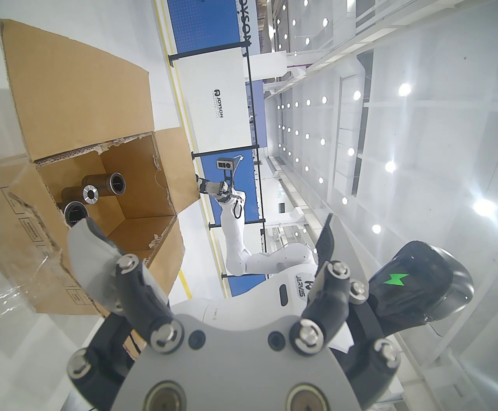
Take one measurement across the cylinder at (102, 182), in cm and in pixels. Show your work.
Physical span ~ 4.8 cm
Endpoints: (102, 173), (104, 196)
Span in the image = sqrt((104 - 102)**2 + (196 - 173)**2) = 23 px
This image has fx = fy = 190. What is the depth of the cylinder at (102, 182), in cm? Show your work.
Depth = focal length * physical span / span in the image = 190 * 4.8 / 23 = 39.7 cm
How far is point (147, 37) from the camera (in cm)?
194.1
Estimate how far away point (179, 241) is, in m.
0.524
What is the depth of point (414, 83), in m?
3.667
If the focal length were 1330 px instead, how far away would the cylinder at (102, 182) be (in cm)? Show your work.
Depth = focal length * physical span / span in the image = 1330 * 4.8 / 23 = 277.6 cm
